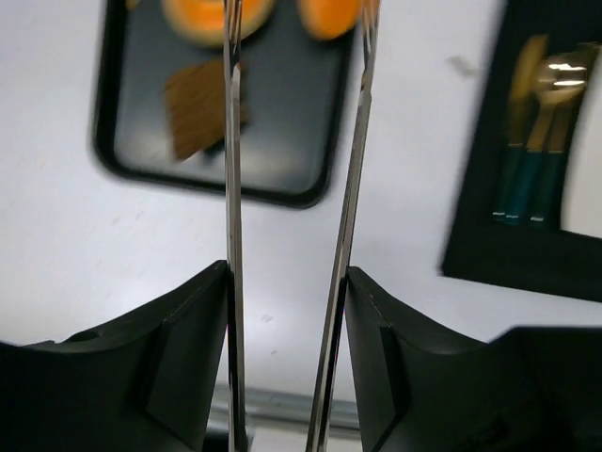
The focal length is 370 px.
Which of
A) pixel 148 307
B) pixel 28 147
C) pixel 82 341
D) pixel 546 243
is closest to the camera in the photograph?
pixel 82 341

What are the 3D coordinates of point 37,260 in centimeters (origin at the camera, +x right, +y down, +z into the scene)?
(-27.4, 3.2, 37.9)

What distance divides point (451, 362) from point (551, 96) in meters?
0.44

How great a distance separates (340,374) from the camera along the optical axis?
412 millimetres

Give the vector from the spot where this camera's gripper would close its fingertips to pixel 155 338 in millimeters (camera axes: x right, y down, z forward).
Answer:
(-25, 7, -71)

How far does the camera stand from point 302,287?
0.40m

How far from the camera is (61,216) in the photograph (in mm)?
374

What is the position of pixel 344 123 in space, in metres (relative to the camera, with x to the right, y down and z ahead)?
(0.044, -0.107, 0.374)

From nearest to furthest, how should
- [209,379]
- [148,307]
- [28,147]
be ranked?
[148,307] < [209,379] < [28,147]

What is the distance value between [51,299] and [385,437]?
16.47 inches

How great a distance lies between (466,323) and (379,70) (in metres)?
0.29

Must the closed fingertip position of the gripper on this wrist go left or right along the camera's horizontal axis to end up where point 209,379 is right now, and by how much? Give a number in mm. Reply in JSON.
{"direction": "left", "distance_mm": 24}

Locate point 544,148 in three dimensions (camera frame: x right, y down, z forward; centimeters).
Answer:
(25.3, -8.4, 38.0)

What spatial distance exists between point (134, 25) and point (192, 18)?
66 millimetres

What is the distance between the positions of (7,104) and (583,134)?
22.88 inches

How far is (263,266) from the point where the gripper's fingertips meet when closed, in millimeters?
245

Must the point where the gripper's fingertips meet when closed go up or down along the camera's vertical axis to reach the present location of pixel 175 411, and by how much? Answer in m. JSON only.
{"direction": "down", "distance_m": 0.028}

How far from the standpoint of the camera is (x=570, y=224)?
38.2 centimetres

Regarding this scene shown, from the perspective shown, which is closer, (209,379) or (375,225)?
(209,379)

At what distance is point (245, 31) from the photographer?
338 mm

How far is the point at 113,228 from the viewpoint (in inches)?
14.90

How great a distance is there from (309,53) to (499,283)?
312 millimetres

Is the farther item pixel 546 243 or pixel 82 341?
pixel 546 243

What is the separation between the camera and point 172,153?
1.098 feet

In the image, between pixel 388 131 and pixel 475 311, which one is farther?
pixel 475 311

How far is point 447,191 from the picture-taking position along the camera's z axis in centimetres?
39.0

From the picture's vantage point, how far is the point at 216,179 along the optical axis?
376mm
